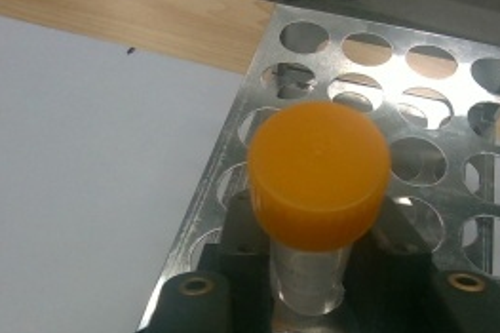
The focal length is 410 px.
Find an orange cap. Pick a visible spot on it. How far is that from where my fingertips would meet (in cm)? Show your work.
Where the fingertips would meet: pixel (309, 250), depth ≈ 11.2 cm
Orange cap: pixel (318, 158), depth ≈ 5.2 cm
Forward = object depth - fingertip depth = 5.2 - 11.2 = -6.0 cm
Right of the fingertips ≈ -0.4 cm
Down from the fingertips ≈ -1.5 cm
Straight-line distance = sqrt(forward^2 + right^2 + down^2) = sqrt((-6.0)^2 + (-0.4)^2 + (-1.5)^2) = 6.2 cm
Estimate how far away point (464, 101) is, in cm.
14.1
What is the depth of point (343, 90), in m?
0.143
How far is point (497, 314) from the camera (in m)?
0.065
